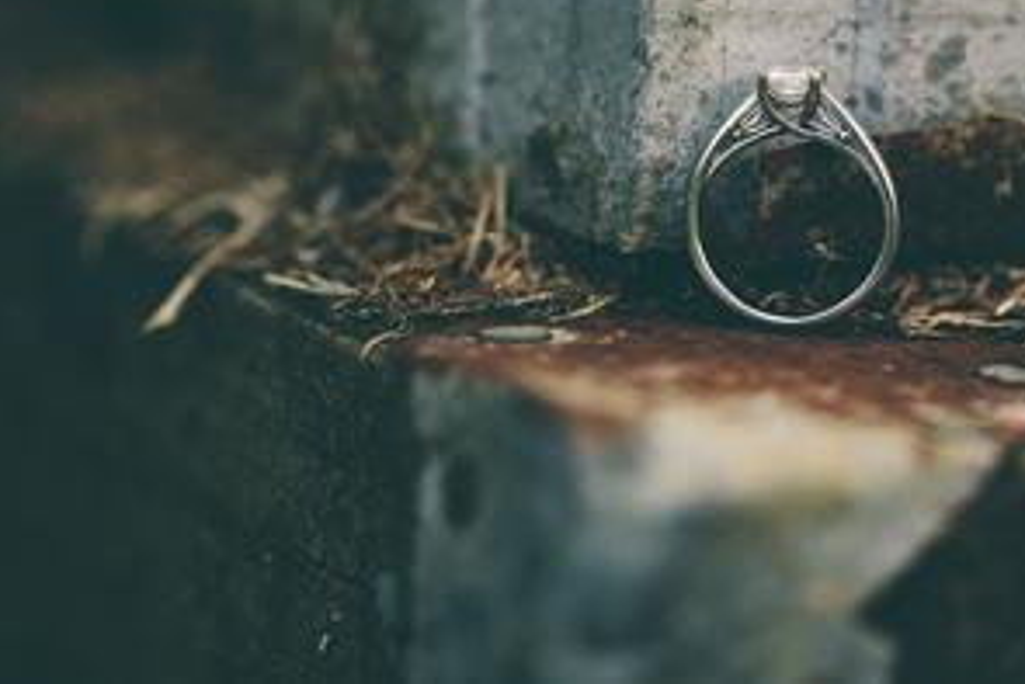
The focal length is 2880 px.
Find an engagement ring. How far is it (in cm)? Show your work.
Pixel: (786, 130)
Opposite edges: (790, 71), (793, 324)
Span in the image = √((793 - 790)² + (324 - 71)²) = 253 px
Real span ≈ 2.4 cm
Distance from the camera = focal length × real span / span in the image = 2880 × 2.4 / 253 = 27.3 cm
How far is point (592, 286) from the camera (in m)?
0.28
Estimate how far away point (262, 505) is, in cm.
28.9
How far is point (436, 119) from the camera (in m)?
0.31
